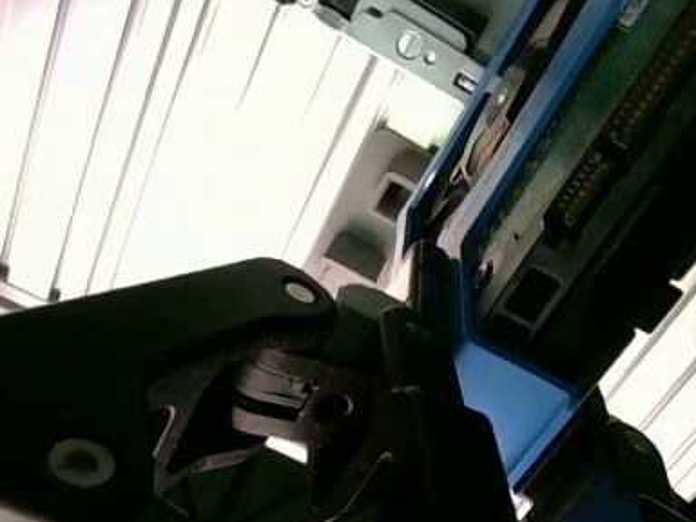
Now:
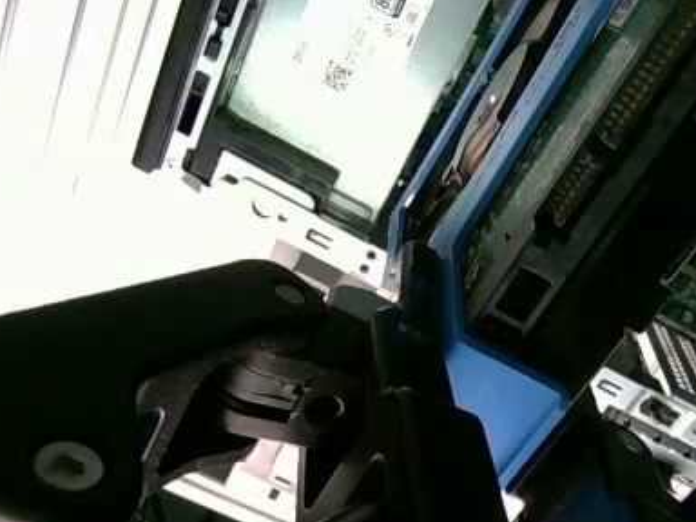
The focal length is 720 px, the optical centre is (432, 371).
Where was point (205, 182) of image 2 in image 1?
[346, 16]
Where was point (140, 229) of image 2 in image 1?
[217, 132]
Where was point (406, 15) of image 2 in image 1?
out of view
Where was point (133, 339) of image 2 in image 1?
on the gripper
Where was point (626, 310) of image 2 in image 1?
moved
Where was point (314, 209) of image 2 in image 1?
[465, 50]
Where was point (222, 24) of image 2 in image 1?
out of view
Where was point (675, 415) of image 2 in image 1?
out of view
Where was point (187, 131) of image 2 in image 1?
out of view
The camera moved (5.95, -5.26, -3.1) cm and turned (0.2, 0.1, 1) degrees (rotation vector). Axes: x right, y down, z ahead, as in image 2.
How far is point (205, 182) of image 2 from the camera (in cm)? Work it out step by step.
Same point in image 1: (346, 16)
Lens distortion: small
With the camera's turn undone = (346, 16) rotated by (-0.2, -0.1, -1) degrees = (339, 21)
Shift in y = 21 - 182 = -161 px
Pixels from centre = 21 - 371 = -350 px
Depth = (focal length × move down - pixels from centre × move ahead) / shift = (720 × (-5.26) - (-350) × (-3.1)) / (-161) = (-3787.2 - 1085) / (-161) = -4872.2 / (-161) = 30.3 cm
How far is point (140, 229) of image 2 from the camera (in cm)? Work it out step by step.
Same point in image 1: (217, 132)
Lens distortion: small
With the camera's turn undone = (217, 132) rotated by (-0.2, -0.1, -1) degrees = (212, 138)
Shift in y = 138 - 229 = -91 px
Pixels from centre = 138 - 371 = -233 px
Depth = (focal length × move down - pixels from centre × move ahead) / shift = (720 × (-5.26) - (-233) × (-3.1)) / (-91) = (-3787.2 - 722.3) / (-91) = -4509.5 / (-91) = 49.6 cm
